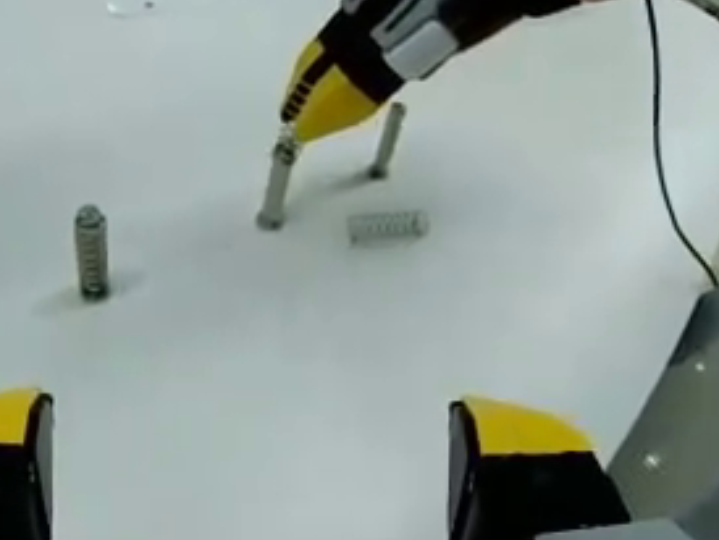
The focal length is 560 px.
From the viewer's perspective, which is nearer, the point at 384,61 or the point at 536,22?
the point at 384,61

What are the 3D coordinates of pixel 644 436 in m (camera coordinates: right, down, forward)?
(0.180, 0.111, 0.307)

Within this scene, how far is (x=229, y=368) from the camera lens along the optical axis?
26.6 centimetres

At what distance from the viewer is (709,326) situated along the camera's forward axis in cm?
37.9

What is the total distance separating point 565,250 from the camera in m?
0.399

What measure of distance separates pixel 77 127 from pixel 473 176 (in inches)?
12.12

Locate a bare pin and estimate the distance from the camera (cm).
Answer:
(276, 184), 31.5 cm

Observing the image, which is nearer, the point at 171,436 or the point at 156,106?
the point at 171,436

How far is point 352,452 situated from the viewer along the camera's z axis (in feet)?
0.834

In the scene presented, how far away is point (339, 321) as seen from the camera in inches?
11.97

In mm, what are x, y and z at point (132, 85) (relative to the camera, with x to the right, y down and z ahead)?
(-185, -148, 408)

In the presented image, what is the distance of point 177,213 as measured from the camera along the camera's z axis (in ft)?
1.071

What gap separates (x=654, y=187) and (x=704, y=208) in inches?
2.74

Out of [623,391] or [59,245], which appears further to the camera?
[623,391]

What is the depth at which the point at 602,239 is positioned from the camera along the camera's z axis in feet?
1.373

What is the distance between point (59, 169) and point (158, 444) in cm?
20.2

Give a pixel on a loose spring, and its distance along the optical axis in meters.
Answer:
(384, 229), 0.357 meters

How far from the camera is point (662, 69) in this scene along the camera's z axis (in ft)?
2.660

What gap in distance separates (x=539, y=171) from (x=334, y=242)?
22.3cm
